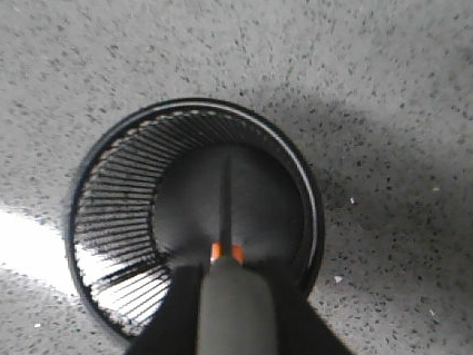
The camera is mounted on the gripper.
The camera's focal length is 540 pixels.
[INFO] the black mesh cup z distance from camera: 25.9 centimeters
